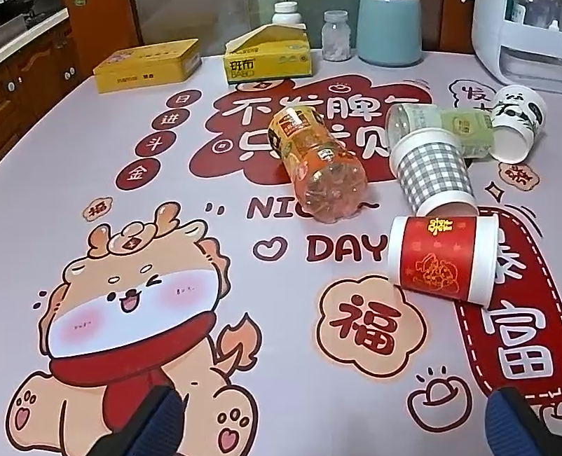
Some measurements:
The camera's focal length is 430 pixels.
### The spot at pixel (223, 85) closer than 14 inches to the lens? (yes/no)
no

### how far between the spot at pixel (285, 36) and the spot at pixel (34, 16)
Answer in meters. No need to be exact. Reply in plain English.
The real-world distance between the spot at pixel (285, 36) and the spot at pixel (34, 16) is approximately 1.80 meters.

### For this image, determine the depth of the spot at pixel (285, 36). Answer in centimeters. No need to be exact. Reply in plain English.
The z-distance from the camera to the spot at pixel (285, 36) is 65 centimeters.

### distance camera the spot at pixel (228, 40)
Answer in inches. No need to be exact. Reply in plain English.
The range from the camera to the spot at pixel (228, 40) is 32 inches.

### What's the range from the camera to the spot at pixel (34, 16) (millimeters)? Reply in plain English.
Along the camera's viewing axis, the spot at pixel (34, 16) is 1699 millimeters out.

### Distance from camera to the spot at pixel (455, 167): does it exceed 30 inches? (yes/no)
no

